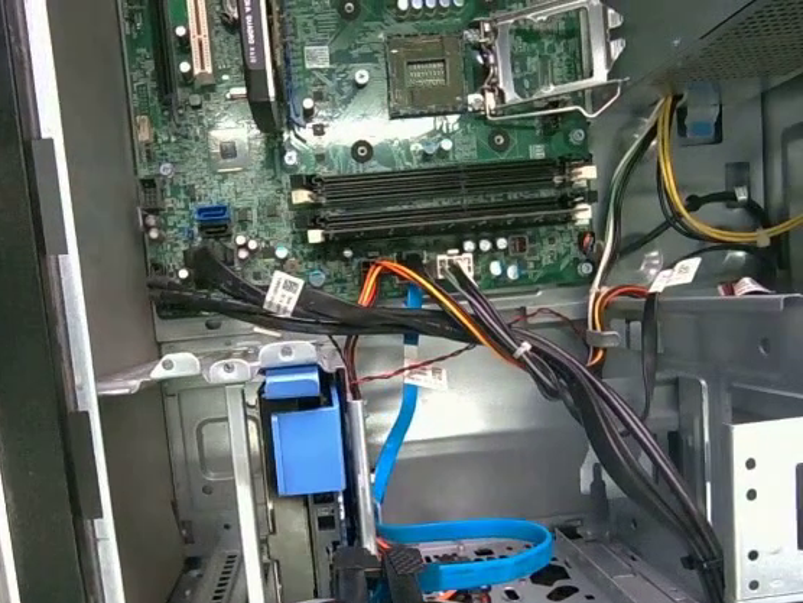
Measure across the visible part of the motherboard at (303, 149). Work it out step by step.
Real size ≈ 24.5 cm
Opposite edges: (136, 149), (588, 149)
Apparent size = 588 − 136 = 452 px
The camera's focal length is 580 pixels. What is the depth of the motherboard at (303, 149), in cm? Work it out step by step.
Depth = focal length × real size ÷ apparent size = 580 × 24.5 ÷ 452 = 31.4 cm
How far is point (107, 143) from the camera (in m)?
0.259
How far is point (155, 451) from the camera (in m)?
0.299
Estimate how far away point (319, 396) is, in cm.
18.2
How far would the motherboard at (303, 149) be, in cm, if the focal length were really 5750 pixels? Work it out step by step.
Depth = focal length × real size ÷ apparent size = 5750 × 24.5 ÷ 452 = 311.7 cm
